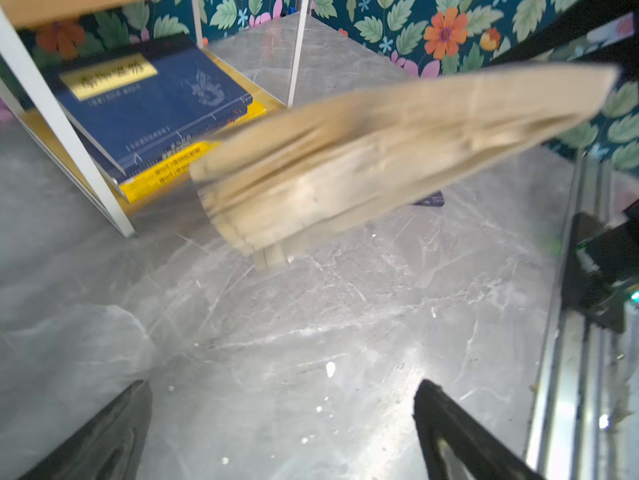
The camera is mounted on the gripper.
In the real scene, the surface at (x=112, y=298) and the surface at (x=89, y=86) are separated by 20.4 cm, point to point.
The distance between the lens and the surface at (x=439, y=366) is 31.3 cm.
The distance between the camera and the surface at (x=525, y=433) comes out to 30.2 cm.
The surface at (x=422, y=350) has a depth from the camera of 31.7 cm.
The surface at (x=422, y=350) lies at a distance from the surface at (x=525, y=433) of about 11.8 cm.
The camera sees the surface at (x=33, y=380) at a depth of 20.0 cm.
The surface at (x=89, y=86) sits 24.6 cm from the camera.
